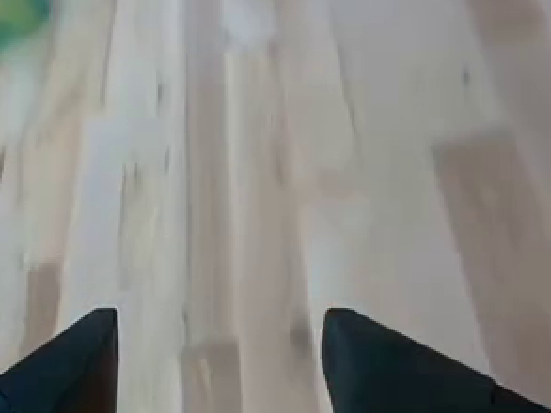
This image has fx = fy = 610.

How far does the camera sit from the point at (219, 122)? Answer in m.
0.469m
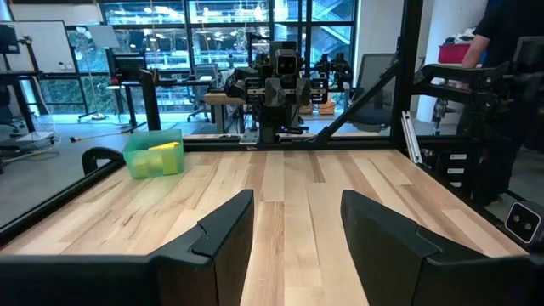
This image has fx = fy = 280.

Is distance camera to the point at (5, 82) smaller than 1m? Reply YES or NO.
NO
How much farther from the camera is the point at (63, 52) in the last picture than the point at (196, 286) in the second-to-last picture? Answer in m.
2.773m
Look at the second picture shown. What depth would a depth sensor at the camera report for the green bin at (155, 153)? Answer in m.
0.552m
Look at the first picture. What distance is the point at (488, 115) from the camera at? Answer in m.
0.412m
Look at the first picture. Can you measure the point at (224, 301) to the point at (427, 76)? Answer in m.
0.208m
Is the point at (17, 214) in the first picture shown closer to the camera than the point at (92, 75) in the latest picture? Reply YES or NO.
YES
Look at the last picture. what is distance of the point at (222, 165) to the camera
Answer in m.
0.596m
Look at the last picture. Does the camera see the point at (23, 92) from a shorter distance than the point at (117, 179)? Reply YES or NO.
NO
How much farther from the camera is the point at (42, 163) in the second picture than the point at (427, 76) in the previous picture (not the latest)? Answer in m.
2.405m
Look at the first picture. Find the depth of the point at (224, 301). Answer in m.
0.382m
